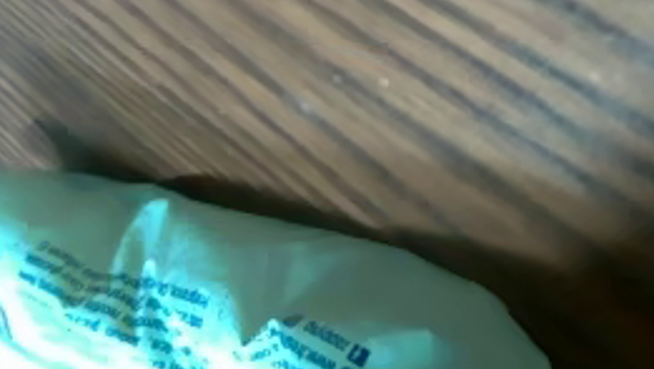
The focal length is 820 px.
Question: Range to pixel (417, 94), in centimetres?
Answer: About 8.0 centimetres

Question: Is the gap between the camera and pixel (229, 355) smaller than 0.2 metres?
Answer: Yep

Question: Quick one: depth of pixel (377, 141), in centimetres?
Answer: About 8.7 centimetres

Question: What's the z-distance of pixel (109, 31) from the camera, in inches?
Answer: About 4.6 inches

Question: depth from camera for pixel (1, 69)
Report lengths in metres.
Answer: About 0.152 metres

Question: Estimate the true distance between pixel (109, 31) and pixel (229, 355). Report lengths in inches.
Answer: About 1.9 inches

